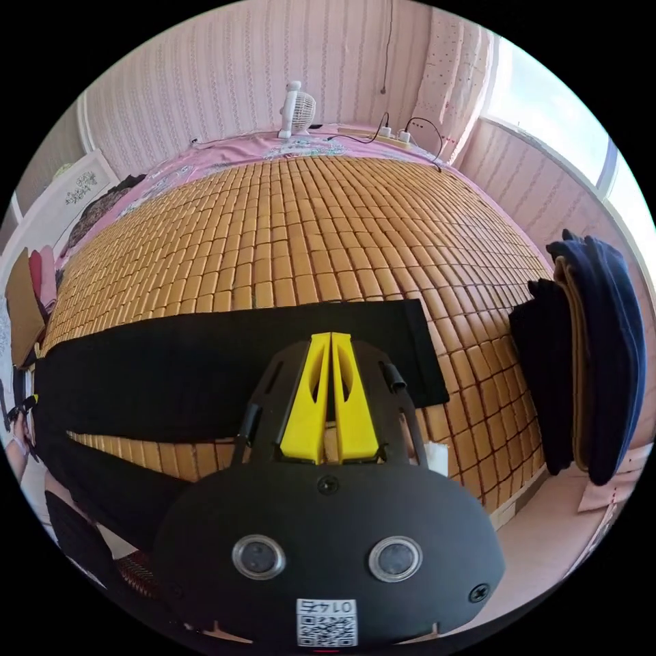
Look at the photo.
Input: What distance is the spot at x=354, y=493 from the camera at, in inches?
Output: 1.6in
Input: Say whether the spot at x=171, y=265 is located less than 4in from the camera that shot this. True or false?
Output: False
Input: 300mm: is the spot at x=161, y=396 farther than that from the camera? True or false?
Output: False
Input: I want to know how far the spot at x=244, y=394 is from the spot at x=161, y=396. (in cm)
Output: 9.7cm
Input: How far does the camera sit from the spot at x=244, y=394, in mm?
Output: 154mm
